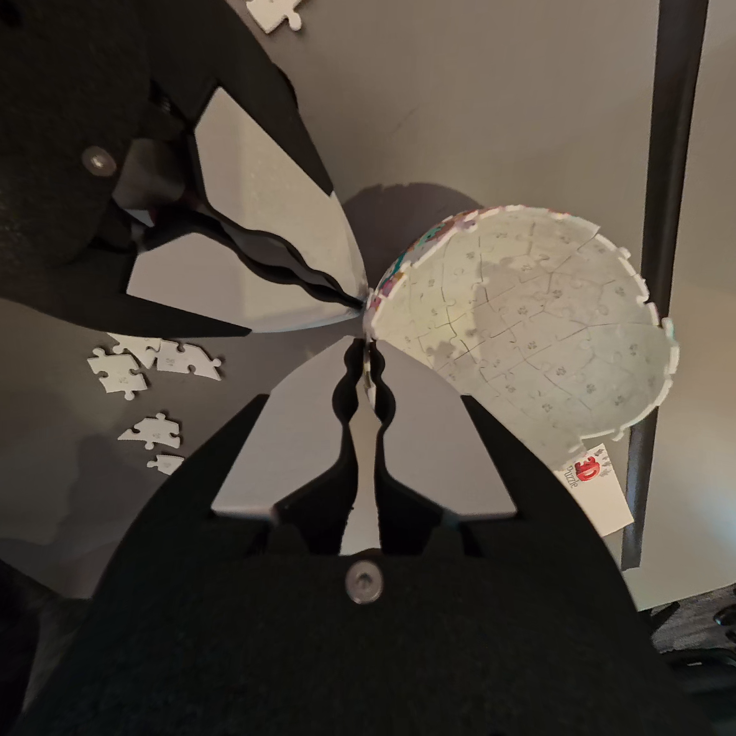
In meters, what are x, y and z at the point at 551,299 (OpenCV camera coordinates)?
(0.105, -0.039, 0.176)

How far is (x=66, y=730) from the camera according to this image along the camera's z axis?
1.42 inches

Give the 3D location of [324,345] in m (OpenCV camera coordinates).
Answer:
(-0.031, -0.016, 0.217)

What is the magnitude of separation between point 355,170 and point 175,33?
0.371 feet

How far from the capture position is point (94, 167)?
0.07m

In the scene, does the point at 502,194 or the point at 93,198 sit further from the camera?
the point at 502,194

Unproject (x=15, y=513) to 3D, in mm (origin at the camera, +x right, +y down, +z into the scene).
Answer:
(-294, 121, 258)

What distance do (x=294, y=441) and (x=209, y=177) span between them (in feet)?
0.26

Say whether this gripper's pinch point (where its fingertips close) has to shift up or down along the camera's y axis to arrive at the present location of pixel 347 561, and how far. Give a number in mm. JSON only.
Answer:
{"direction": "down", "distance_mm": 42}

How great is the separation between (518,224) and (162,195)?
140 millimetres

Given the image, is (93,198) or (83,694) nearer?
(83,694)

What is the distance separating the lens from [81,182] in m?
0.07

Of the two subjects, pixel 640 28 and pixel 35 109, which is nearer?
pixel 35 109

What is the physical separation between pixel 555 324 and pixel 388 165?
13.1 cm

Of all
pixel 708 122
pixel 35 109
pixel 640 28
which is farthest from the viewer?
pixel 708 122

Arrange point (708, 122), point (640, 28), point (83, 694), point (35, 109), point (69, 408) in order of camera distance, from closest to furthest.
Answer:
point (83, 694) < point (35, 109) < point (640, 28) < point (708, 122) < point (69, 408)

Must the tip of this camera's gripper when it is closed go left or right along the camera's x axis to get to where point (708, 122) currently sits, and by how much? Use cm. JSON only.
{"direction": "right", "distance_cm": 19.6}

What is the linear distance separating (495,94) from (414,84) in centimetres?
4.3

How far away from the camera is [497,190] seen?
18.3cm

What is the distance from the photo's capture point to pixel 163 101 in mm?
78

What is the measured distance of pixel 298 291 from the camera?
0.396 ft

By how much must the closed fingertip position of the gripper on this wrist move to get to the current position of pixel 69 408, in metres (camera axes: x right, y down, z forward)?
(-0.211, 0.039, 0.076)

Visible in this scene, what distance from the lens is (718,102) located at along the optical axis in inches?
6.78

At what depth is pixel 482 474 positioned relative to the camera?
0.232 ft

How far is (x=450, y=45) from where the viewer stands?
151 millimetres

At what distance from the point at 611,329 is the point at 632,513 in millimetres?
317

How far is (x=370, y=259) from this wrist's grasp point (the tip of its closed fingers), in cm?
7.7
